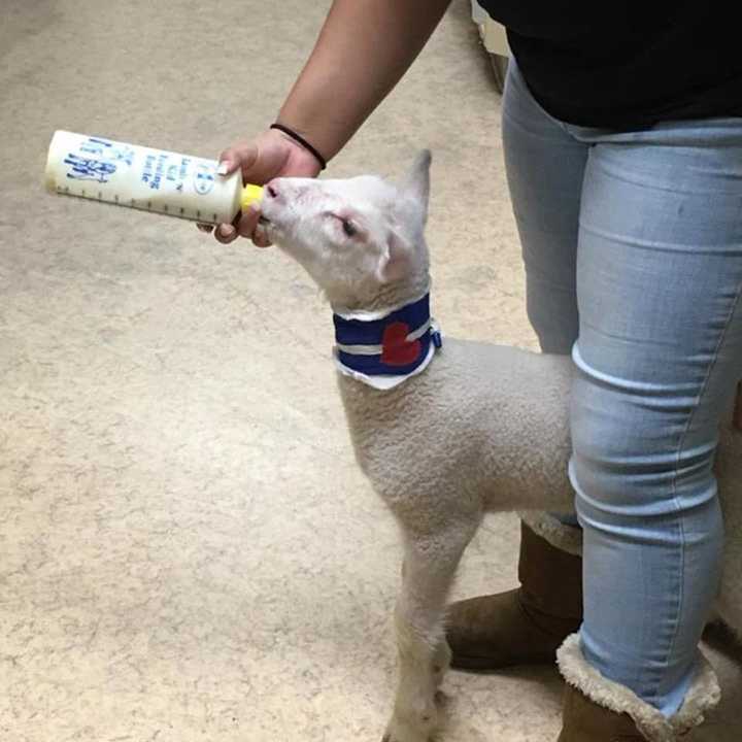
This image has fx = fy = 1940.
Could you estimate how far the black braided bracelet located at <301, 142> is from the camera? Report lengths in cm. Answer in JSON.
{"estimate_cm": 209.4}
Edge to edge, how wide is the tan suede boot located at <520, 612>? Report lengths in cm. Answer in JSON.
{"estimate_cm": 9.4}
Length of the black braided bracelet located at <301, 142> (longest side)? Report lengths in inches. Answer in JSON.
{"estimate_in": 2.8}
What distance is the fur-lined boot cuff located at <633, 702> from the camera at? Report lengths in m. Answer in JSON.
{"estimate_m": 1.944}
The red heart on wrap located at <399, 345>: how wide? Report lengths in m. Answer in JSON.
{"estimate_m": 0.045}
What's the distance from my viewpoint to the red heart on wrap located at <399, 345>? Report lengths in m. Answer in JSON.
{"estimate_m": 1.968}
